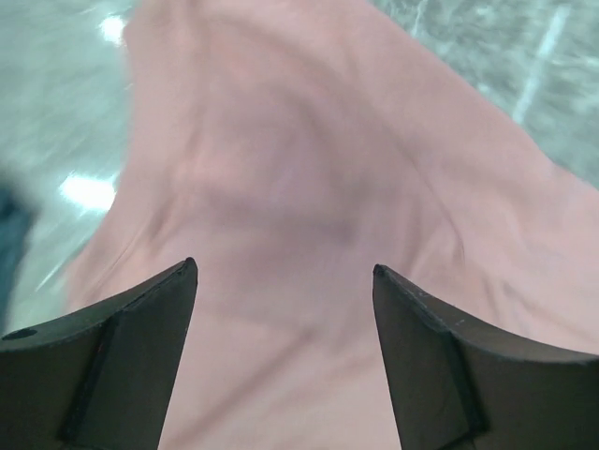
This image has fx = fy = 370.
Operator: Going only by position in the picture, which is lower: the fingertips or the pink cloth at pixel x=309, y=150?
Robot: The fingertips.
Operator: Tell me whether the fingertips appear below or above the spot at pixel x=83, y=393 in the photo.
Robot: Above.
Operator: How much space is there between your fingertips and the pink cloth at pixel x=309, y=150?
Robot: Roughly 0.106 m.
